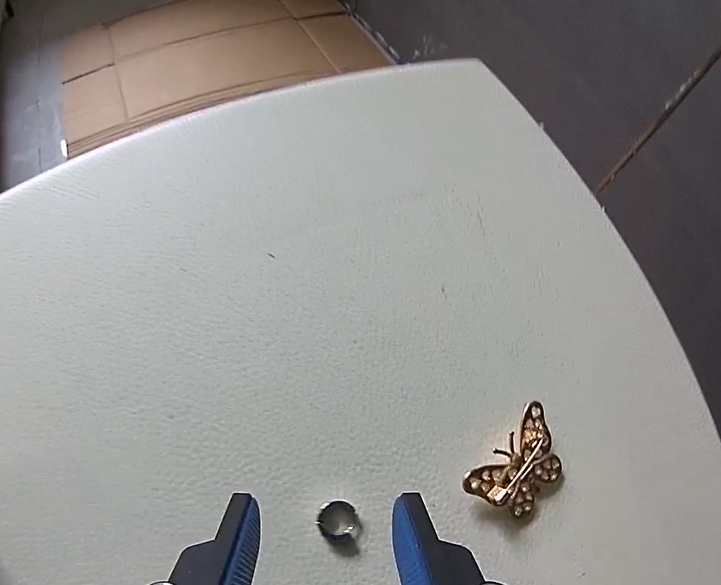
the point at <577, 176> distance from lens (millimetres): 214
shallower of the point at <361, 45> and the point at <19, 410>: point at <19, 410>
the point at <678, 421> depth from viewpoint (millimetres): 164
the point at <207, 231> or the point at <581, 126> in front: point at <207, 231>
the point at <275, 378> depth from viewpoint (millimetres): 150
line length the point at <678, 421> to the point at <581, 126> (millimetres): 528
